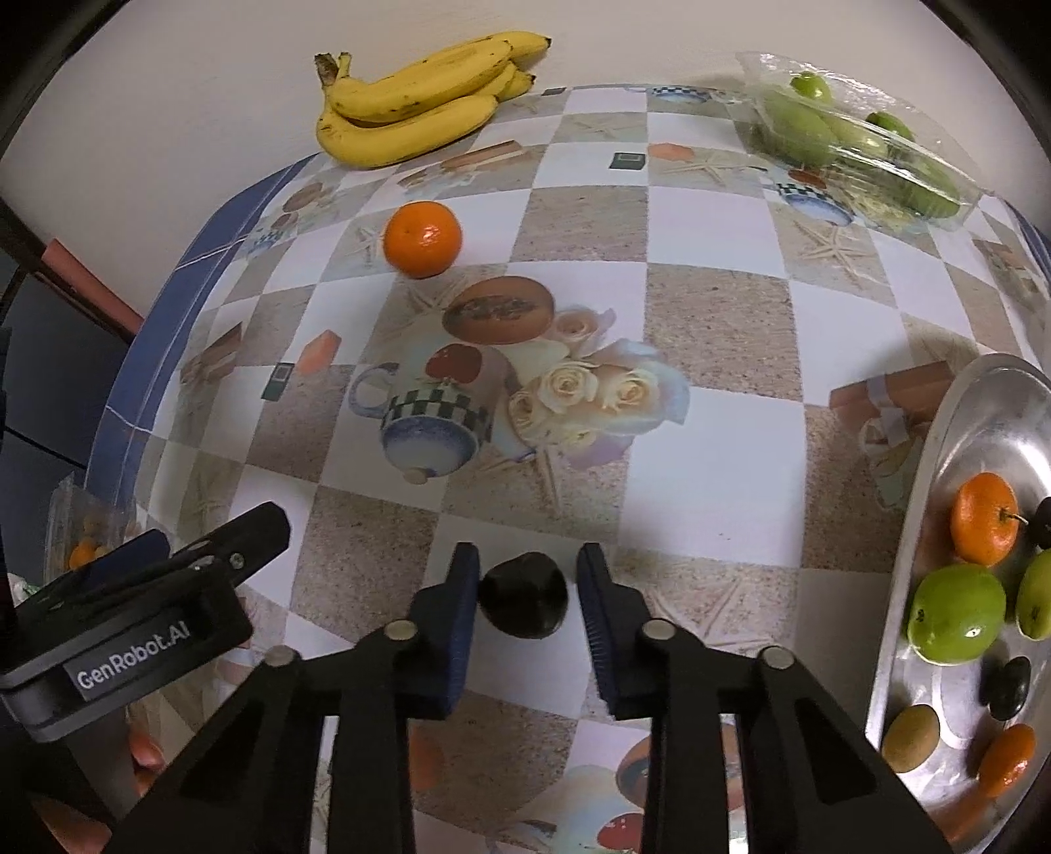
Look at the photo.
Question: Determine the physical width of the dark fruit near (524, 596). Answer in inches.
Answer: My estimate is 1.1 in.

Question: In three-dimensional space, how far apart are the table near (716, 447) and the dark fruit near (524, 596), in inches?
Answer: 3.3 in

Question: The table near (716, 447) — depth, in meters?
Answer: Maybe 0.131 m.

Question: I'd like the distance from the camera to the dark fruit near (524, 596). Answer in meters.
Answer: I'd say 0.109 m.

